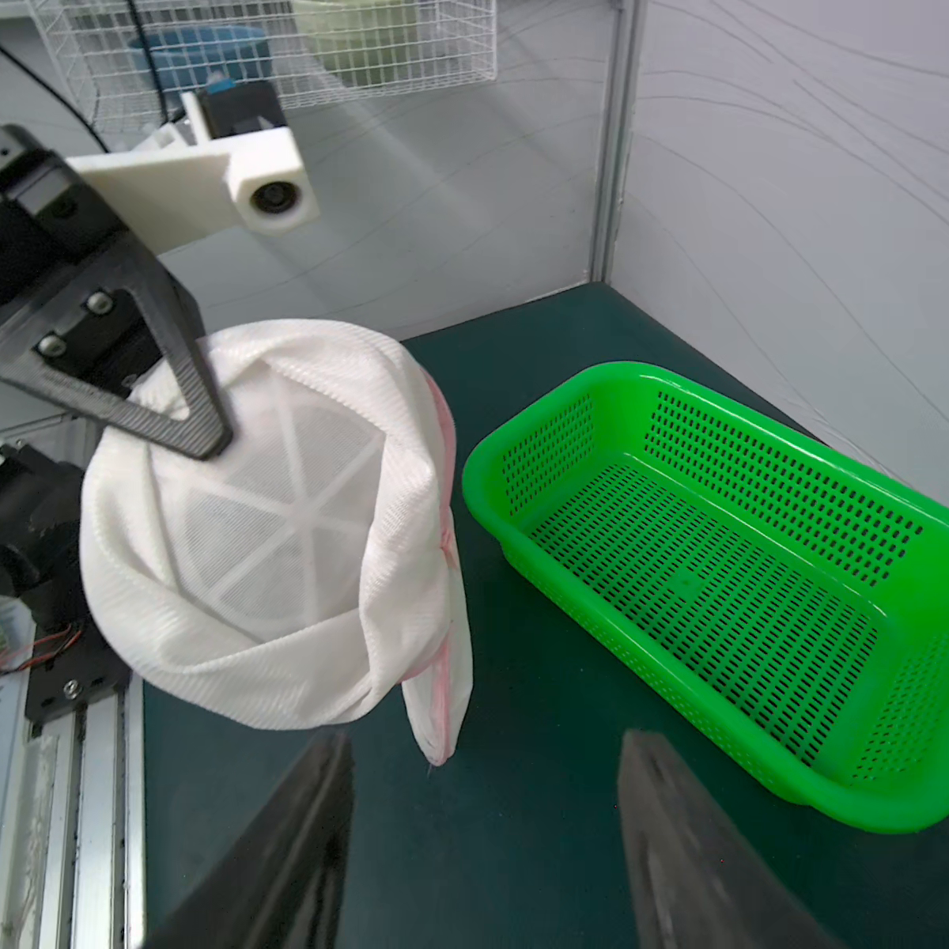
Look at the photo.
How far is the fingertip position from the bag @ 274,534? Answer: about 10.9 cm
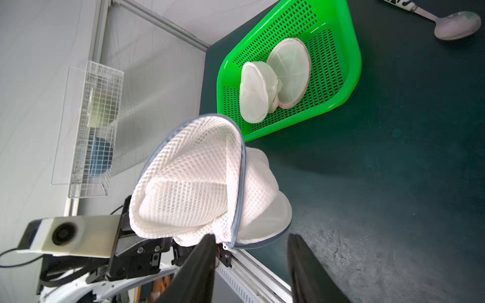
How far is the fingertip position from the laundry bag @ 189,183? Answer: about 7.7 cm
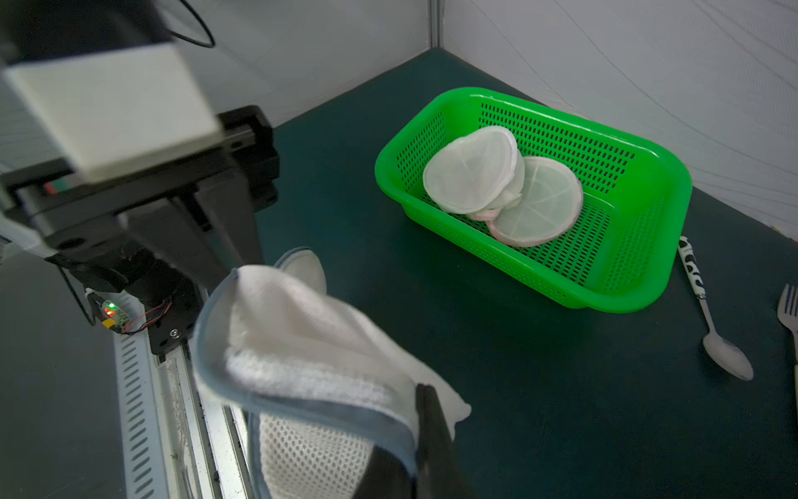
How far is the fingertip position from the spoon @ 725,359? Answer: about 44.1 cm
